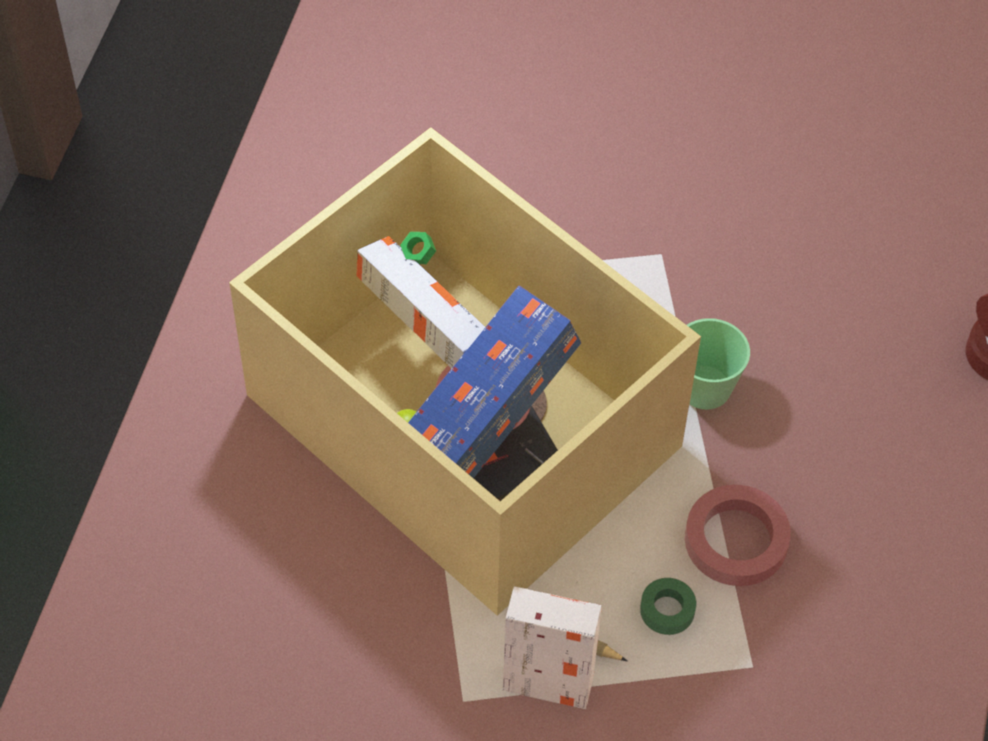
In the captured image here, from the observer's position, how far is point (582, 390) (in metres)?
2.420

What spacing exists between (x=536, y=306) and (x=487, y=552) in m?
0.262

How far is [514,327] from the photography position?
7.251 feet

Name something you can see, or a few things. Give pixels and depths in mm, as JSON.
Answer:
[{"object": "cup", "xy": [717, 362], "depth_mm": 2431}]

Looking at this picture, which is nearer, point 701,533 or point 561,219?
point 701,533

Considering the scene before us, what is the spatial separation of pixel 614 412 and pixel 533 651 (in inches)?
10.07

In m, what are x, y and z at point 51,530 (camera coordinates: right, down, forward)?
(-0.709, 0.256, 3.379)

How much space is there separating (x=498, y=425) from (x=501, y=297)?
0.965 ft

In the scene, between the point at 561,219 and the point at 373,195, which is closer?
the point at 373,195

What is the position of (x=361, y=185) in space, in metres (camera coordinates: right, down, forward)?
(-0.144, -0.202, 2.305)

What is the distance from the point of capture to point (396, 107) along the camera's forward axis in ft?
8.708

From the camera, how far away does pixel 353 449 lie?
227.0 centimetres

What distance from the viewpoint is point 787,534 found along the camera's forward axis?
2.296 metres

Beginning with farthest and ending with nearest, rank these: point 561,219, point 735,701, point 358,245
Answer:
point 561,219
point 358,245
point 735,701

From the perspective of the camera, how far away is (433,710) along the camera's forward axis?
220.3cm

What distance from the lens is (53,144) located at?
373.7 centimetres

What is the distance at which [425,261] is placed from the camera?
232.9cm

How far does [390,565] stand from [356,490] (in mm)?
101
